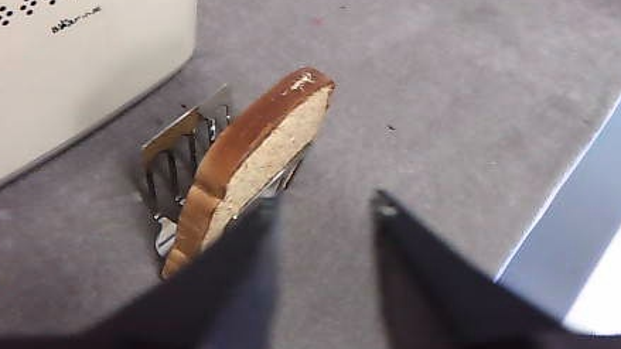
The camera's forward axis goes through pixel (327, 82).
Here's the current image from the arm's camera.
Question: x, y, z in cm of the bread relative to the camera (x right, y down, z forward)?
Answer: -3.0, 3.2, 32.6

